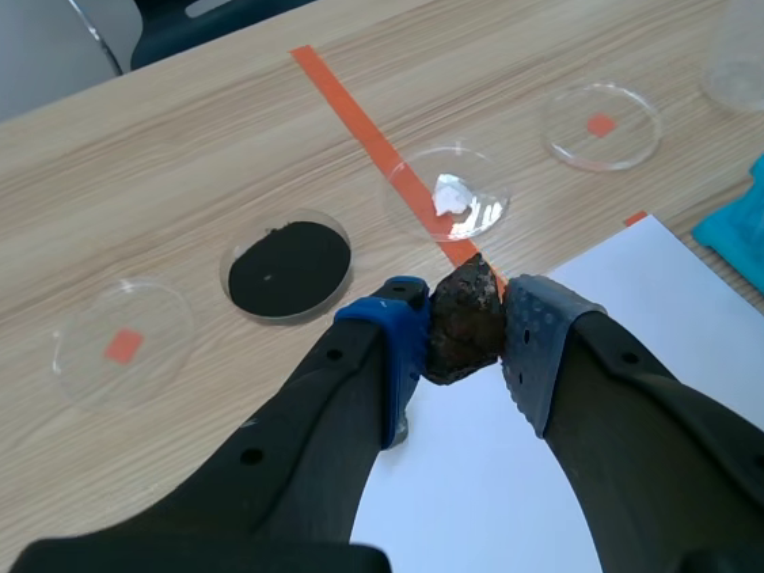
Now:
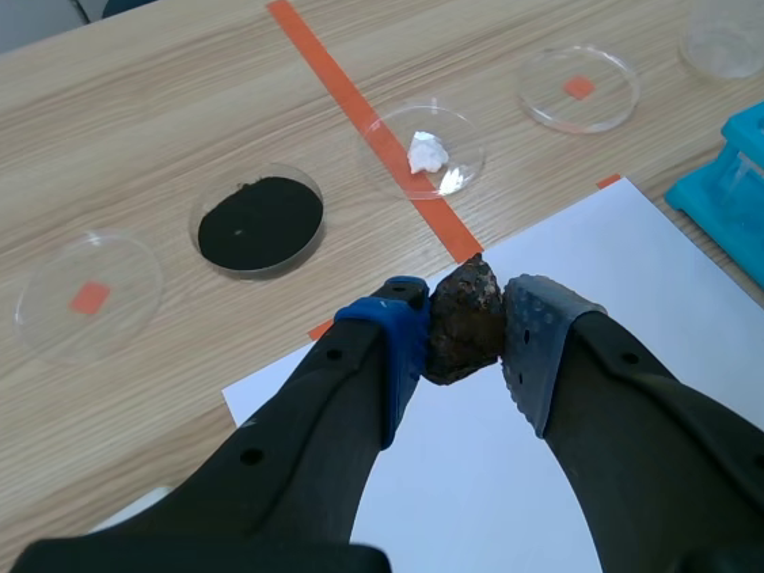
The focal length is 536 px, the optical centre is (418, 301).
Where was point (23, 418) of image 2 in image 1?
[61, 468]
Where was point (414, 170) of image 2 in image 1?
[440, 212]
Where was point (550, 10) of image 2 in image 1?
[569, 48]
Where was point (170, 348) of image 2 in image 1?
[202, 395]
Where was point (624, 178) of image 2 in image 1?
[651, 215]
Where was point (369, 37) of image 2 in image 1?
[391, 80]
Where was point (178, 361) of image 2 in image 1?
[211, 409]
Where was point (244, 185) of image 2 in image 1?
[273, 230]
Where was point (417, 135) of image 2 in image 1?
[441, 177]
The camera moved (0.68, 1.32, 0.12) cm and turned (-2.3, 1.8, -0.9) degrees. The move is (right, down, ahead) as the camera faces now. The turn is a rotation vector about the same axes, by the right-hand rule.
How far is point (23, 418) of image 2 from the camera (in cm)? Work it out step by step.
Match in image 1: (61, 468)
Lens distortion: small
Without the rotation = (61, 468) rotated by (2.3, -1.8, 0.9) degrees = (38, 442)
Shift in y = 442 − 418 = 24 px
Pixels from centre = 442 − 301 = 141 px
Depth = (focal length × move down − pixels from centre × move ahead) / shift = (536 × 1.32 − 141 × 0.12) / 24 = (707.52 − 16.92) / 24 = 690.6 / 24 = 28.8 cm
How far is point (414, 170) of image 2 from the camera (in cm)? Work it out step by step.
Match in image 1: (440, 212)
Lens distortion: small
Without the rotation = (440, 212) rotated by (2.3, -1.8, 0.9) degrees = (425, 190)
Shift in y = 190 − 170 = 20 px
Pixels from centre = 190 − 301 = -111 px
Depth = (focal length × move down − pixels from centre × move ahead) / shift = (536 × 1.32 − (-111) × 0.12) / 20 = (707.52 − (-13.32)) / 20 = 720.84 / 20 = 36.0 cm
